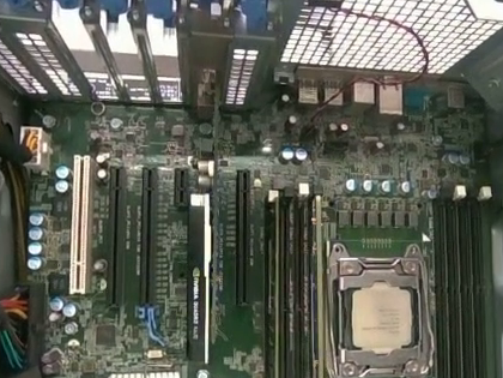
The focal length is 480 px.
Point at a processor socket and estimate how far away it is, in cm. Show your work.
Position in the image: (380, 330)
Opposite edges: (380, 258), (380, 377)
Apparent size = 377 − 258 = 119 px
Physical size ≈ 8.2 cm
Distance from the camera = focal length × physical size / apparent size = 480 × 8.2 / 119 = 33.1 cm
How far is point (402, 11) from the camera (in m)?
0.231
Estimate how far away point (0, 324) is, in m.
0.245
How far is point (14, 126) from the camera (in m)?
0.292
